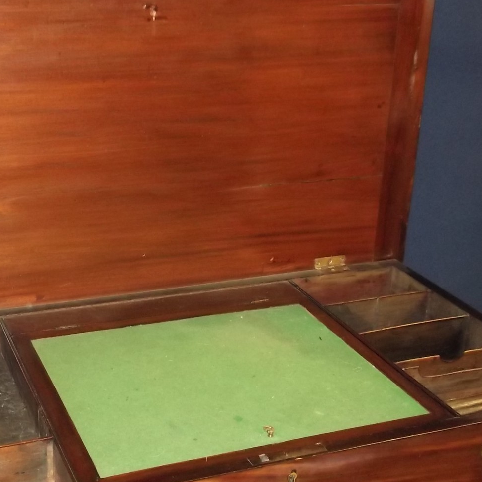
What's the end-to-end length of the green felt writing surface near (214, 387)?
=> About 0.46 m
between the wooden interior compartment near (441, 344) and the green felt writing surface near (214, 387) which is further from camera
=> The wooden interior compartment
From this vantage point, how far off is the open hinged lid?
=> About 1.67 m
